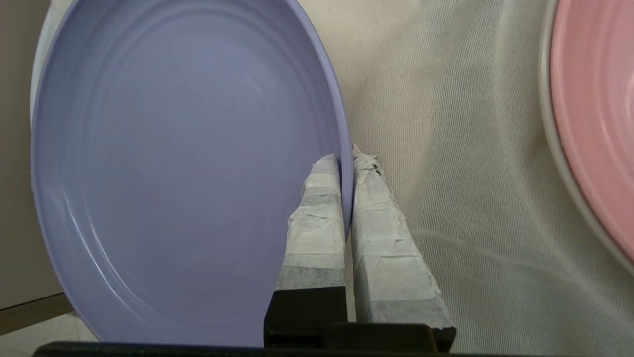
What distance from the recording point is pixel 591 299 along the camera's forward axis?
120 millimetres

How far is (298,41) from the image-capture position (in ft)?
0.443

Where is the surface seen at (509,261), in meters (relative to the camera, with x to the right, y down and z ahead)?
(0.082, 0.035, 0.136)

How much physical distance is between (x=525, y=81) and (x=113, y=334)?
0.747ft

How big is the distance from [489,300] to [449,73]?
10.5 centimetres

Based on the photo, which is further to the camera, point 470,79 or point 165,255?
point 165,255

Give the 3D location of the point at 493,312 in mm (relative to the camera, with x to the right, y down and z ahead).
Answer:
(83, 62, 149)

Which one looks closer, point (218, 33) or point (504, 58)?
point (504, 58)

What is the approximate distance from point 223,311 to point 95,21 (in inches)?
6.58

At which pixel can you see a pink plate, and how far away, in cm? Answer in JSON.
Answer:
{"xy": [597, 114], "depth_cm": 10.1}

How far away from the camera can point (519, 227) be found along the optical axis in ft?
0.424

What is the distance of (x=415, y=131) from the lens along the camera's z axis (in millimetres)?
144

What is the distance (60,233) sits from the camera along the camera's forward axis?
7.20 inches

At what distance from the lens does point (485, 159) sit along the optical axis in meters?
0.131

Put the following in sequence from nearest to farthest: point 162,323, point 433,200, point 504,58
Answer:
1. point 504,58
2. point 433,200
3. point 162,323

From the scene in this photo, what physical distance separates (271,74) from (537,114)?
11.1cm

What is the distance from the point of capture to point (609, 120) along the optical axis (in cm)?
10.0

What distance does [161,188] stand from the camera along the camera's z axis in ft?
0.598
